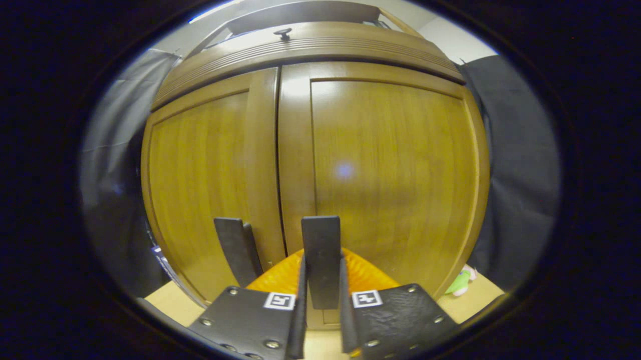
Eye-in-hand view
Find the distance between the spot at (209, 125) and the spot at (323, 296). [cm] approx. 25.8 centimetres
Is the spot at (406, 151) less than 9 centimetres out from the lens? no
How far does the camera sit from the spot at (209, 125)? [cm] approx. 15.7 centimetres
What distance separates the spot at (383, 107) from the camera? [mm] approx. 148 millimetres
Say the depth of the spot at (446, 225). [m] approx. 0.164 metres
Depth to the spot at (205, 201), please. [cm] approx. 17.0 centimetres
